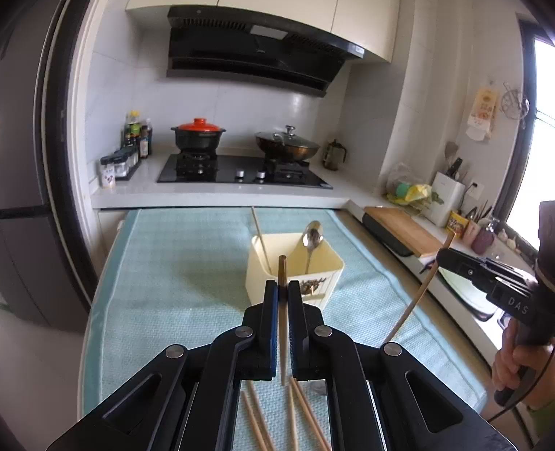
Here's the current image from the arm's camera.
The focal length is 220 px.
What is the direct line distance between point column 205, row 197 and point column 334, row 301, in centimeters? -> 52.2 cm.
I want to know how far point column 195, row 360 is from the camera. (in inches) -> 2.6 in.
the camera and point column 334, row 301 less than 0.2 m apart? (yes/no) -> No.
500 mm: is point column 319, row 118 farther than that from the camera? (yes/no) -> Yes.
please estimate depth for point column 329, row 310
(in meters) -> 0.465 m.
